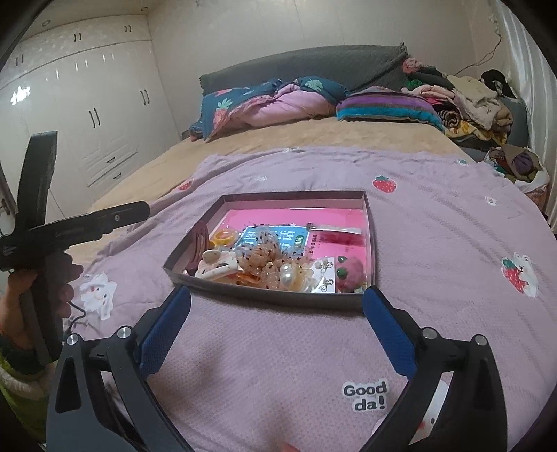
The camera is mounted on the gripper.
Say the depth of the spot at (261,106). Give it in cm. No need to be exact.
118 cm.
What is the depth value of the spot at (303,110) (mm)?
1172 mm.
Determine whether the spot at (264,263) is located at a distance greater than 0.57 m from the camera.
Nope.
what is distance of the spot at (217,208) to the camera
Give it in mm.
445 mm.
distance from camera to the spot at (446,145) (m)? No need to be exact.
0.60 m.
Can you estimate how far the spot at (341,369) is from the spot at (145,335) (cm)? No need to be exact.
19 cm.
